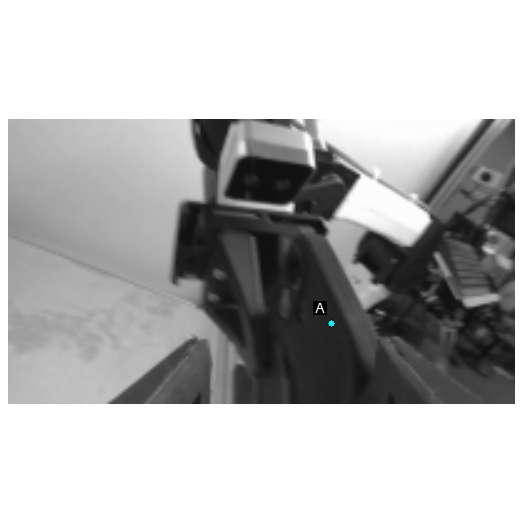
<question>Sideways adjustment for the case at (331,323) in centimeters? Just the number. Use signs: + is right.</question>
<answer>1.3</answer>
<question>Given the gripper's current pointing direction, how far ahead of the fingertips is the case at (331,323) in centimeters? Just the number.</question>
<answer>1.9</answer>
